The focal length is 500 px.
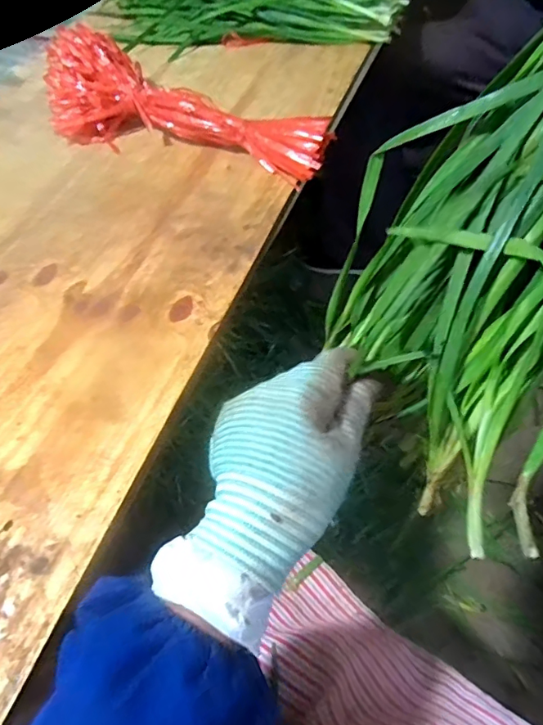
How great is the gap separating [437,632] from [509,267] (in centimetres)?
76.9

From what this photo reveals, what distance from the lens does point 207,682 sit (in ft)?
0.637

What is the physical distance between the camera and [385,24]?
63.5 centimetres

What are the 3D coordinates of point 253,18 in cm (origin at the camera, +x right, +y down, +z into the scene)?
(-2.5, -46.1, 67.0)

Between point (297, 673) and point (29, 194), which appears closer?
point (297, 673)

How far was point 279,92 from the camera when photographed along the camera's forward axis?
597 millimetres

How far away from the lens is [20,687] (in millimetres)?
263

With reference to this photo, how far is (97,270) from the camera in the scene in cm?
43.9

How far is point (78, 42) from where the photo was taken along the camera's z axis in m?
0.524

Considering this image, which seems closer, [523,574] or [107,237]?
[107,237]

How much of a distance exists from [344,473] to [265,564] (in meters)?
0.057

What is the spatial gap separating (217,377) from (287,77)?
587mm

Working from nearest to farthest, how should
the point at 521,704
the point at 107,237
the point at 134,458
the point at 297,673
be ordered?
the point at 134,458, the point at 297,673, the point at 107,237, the point at 521,704

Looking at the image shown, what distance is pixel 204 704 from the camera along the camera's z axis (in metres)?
0.192

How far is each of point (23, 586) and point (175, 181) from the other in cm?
38.4

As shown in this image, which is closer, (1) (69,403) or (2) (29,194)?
(1) (69,403)

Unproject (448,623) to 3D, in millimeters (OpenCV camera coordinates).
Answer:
(289, 425, 815)

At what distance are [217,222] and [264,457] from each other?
0.952ft

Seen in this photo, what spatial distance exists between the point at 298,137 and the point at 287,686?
1.518 ft

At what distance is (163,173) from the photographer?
51.8 centimetres

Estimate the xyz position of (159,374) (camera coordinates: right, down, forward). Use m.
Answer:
(-0.083, 0.009, 0.371)

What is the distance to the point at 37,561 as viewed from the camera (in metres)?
0.297

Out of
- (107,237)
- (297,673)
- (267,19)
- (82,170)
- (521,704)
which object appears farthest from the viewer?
(521,704)
